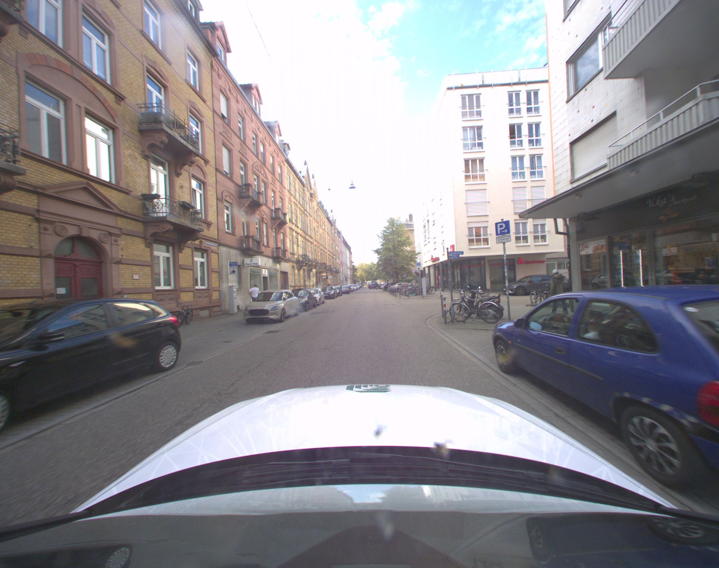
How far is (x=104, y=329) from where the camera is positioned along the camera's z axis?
4502mm

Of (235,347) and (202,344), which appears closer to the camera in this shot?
(235,347)

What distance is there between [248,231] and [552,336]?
2040 cm

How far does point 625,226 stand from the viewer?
7780mm

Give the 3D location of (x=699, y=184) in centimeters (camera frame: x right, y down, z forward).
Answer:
(735, -212, 591)

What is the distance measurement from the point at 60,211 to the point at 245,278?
8887 mm

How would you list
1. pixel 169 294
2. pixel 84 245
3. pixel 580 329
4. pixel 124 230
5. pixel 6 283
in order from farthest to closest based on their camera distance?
pixel 169 294 > pixel 124 230 > pixel 84 245 > pixel 6 283 > pixel 580 329

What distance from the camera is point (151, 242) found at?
35.4 ft

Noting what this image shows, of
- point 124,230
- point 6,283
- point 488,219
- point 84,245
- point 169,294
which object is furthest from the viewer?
point 488,219

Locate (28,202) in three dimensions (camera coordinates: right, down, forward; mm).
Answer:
(-8856, -2089, 7087)

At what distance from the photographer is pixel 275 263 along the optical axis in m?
24.9

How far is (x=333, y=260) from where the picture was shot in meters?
64.1

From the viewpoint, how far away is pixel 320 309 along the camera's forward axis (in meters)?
18.1

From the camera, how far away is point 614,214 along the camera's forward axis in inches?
323

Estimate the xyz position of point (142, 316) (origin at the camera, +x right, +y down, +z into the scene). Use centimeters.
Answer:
(-439, 67, 533)

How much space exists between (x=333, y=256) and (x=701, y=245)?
190 ft

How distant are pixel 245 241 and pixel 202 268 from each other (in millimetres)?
4114

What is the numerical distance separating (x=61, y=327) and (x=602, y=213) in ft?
45.1

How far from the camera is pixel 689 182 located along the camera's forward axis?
6085mm

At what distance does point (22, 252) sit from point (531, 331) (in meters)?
11.5

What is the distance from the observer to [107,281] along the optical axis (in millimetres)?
9180

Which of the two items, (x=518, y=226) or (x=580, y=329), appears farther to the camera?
(x=518, y=226)
